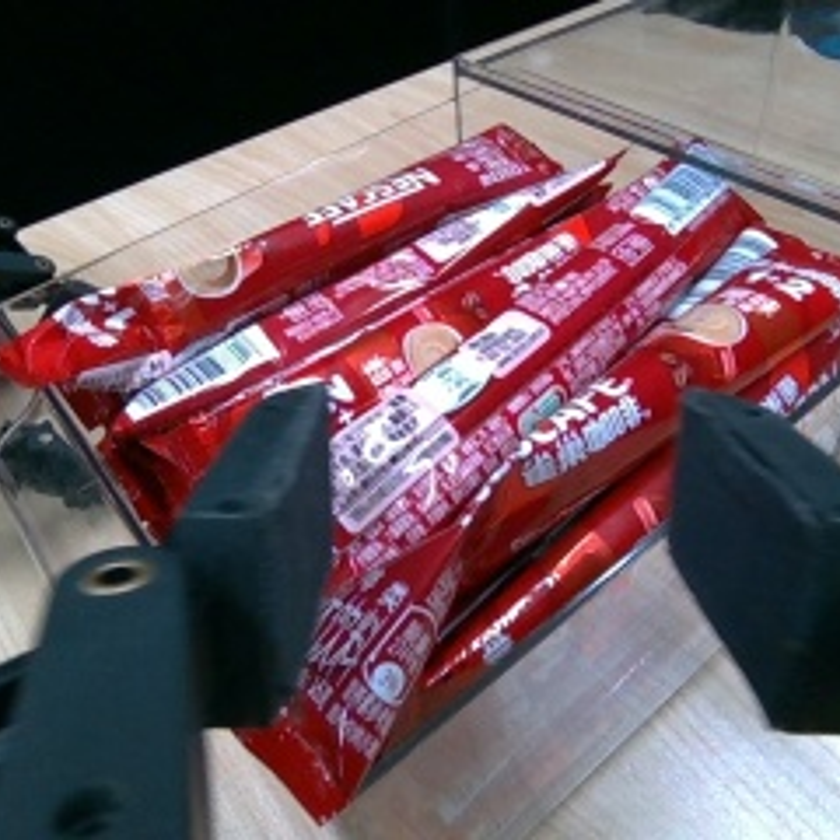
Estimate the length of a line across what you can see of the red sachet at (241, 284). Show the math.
Actual span ≈ 14.5 cm
Opposite edges: (15, 378), (549, 157)
Span in pixels = √((549 − 15)² + (378 − 157)²) = 578 px
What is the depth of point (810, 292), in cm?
14.3
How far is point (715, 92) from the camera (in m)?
0.307
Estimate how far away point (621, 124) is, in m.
0.192
